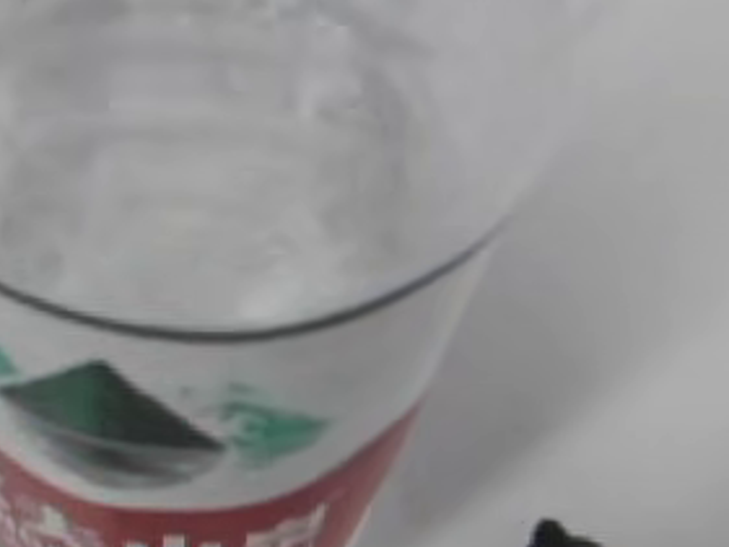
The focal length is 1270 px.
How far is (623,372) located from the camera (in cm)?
24.9

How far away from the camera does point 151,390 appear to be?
0.106 m

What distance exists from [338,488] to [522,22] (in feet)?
0.576

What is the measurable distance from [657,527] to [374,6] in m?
0.128

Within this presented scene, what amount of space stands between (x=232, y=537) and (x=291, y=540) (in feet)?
0.037

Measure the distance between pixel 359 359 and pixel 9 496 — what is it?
56 millimetres

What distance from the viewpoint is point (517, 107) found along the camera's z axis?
11.01 inches

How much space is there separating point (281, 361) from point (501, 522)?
13.4cm

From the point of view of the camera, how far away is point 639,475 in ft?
0.782

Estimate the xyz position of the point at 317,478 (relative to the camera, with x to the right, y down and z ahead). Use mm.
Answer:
(-5, 21, 132)

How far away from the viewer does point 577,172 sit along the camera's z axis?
27.3 centimetres

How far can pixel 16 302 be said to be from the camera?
98 mm

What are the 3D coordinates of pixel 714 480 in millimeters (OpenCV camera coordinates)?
(63, 38, 240)

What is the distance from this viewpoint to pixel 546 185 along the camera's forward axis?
0.271m

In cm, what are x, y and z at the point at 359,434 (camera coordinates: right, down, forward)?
(0.0, 1.6, 12.8)

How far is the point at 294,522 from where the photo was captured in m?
0.142

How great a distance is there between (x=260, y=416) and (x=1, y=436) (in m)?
0.032

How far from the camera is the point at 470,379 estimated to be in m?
0.243
